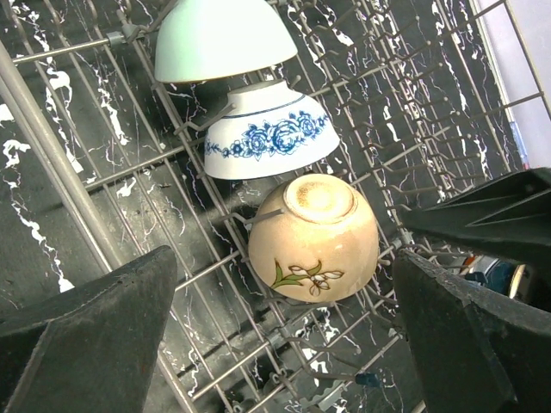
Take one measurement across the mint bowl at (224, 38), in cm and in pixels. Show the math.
Actual span ~ 10.5 cm
Edges: (157, 41), (293, 41)
Apparent span = 293 - 157 = 136 px
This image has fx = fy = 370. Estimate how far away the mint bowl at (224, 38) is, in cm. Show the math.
Depth = focal length * actual span / apparent span = 370 * 10.5 / 136 = 28.6 cm
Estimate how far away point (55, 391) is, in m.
0.073
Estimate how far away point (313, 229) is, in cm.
27.9
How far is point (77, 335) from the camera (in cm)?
8.0
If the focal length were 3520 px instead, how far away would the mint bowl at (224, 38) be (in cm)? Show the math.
Depth = focal length * actual span / apparent span = 3520 * 10.5 / 136 = 271.8 cm
